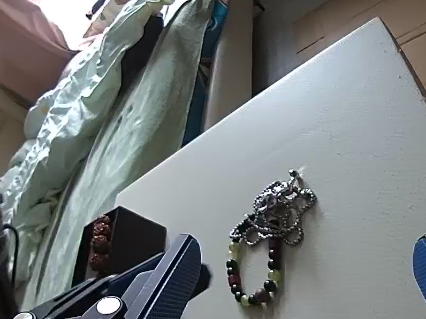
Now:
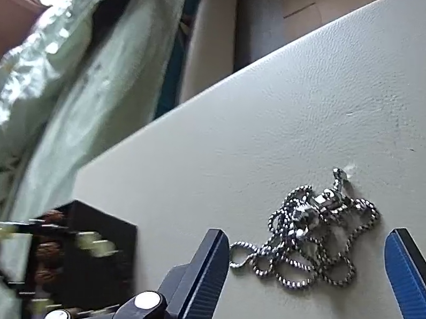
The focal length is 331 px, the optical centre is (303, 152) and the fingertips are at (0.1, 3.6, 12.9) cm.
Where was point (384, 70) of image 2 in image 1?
[331, 99]
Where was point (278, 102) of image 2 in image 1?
[264, 130]
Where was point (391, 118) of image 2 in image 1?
[329, 134]
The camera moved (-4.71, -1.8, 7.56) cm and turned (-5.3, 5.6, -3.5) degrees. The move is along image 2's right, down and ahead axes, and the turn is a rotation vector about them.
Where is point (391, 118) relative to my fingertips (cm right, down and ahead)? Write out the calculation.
Match in image 1: (329, 134)
Lens distortion: small
Without the rotation = (329, 134) rotated by (5.3, -5.6, 3.5) degrees = (299, 104)
Shift in x = 299 - 391 = -92 px
Pixels from centre = 299 - 303 = -4 px
Depth = (focal length * move right - pixels from centre * move ahead) / shift = (331 * (-4.71) - (-4) * 7.56) / (-92) = (-1559.01 - (-30.24)) / (-92) = -1528.77 / (-92) = 16.6 cm
Right of the camera = (x - centre x) * depth / focal length = (391 - 303) * 16.6 / 331 = 4.4 cm
Down from the camera = (y - centre y) * depth / focal length = (118 - 152) * 16.6 / 331 = -1.7 cm
Offset = (right, down, depth) - fingertips = (4.4, -1.7, 16.6) - (0.1, 3.6, 12.9) = (4.3, -5.3, 3.7) cm
Between the fingers? no
